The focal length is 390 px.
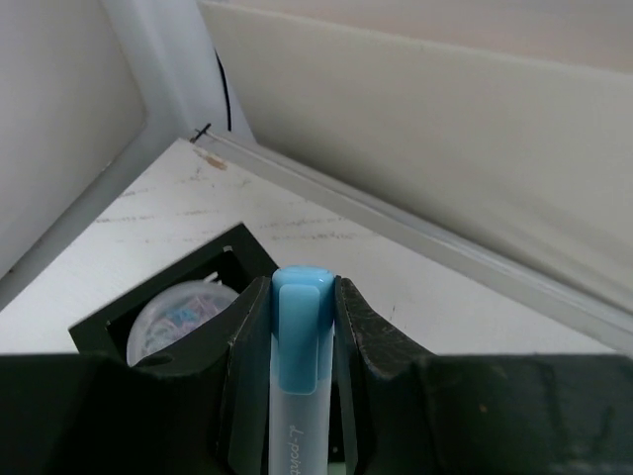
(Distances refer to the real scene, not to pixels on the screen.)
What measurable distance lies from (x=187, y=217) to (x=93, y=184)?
0.168 metres

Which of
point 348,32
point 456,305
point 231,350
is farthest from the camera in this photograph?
point 456,305

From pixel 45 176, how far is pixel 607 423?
48.8cm

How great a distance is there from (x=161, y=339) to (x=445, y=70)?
9.93 inches

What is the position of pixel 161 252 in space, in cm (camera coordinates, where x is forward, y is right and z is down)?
(36.4, -14.9, 0.9)

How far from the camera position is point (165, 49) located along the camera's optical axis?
1.582ft

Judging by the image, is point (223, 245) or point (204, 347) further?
point (223, 245)

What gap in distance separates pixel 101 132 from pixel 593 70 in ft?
1.531

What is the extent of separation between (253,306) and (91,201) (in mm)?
446

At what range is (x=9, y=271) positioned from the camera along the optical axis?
0.395 metres

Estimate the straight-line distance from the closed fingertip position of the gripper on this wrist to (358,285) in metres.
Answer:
0.210

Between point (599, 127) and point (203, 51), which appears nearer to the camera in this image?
point (599, 127)

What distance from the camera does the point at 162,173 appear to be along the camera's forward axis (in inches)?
16.13

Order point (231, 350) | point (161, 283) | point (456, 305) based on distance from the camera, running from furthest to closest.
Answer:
point (456, 305) → point (161, 283) → point (231, 350)

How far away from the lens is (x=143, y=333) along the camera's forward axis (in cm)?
18.2

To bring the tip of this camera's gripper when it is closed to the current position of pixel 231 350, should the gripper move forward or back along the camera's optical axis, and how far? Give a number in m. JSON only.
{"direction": "back", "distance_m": 0.071}

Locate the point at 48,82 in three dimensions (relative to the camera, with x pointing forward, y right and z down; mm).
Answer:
(364, -257, -153)

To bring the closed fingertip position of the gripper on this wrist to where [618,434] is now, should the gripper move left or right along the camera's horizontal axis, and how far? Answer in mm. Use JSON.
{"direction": "right", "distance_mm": 29}

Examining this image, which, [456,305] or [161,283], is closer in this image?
[161,283]

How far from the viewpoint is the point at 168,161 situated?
1.371 ft

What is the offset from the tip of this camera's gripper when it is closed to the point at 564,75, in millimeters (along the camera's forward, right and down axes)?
(79, 152, -116)

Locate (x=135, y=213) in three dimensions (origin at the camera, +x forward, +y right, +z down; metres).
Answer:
(0.384, -0.184, -0.030)

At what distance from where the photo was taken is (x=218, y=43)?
41.2 centimetres

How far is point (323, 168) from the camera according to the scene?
1.550 feet

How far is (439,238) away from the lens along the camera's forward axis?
392 mm

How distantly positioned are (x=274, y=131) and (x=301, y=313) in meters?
0.382

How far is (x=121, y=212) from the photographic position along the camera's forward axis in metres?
0.384
